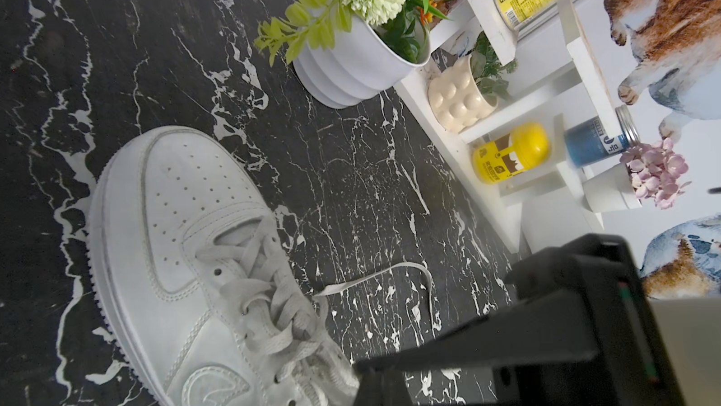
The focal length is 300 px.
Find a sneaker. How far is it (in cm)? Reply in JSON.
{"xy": [230, 349], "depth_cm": 15.9}
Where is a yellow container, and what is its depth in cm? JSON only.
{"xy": [518, 151], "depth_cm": 50.6}
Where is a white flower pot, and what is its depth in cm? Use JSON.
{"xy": [347, 73], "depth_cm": 30.2}
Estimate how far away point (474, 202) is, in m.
0.56
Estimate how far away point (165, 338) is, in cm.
16.4
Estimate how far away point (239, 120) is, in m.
0.28
